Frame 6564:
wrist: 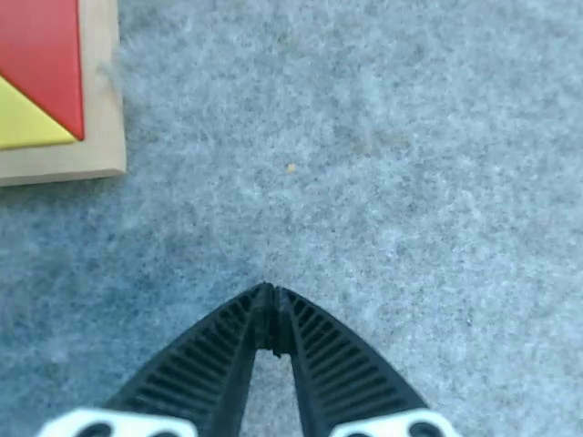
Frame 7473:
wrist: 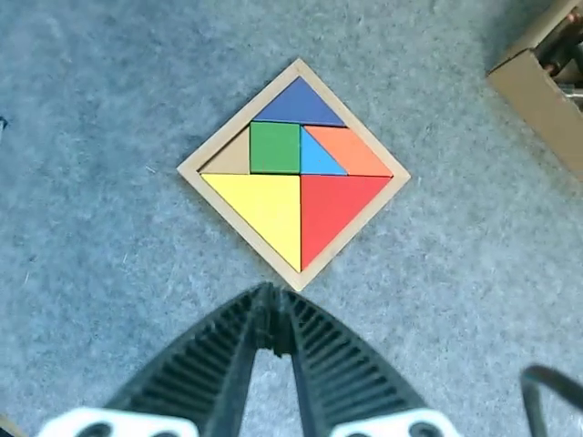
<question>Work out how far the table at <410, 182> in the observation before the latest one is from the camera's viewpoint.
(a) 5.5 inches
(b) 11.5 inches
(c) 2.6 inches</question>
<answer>a</answer>
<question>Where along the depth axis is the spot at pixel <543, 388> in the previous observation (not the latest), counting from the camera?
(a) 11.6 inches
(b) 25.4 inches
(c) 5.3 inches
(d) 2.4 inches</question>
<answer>c</answer>
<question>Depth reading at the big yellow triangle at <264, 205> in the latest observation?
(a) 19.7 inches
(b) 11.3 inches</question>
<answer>b</answer>
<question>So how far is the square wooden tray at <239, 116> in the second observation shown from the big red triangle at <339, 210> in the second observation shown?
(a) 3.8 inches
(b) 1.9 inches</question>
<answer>a</answer>
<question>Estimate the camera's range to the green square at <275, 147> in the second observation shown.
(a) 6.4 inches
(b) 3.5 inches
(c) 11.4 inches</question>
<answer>c</answer>
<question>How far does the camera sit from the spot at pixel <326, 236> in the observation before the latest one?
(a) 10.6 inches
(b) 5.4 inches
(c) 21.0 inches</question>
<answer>b</answer>
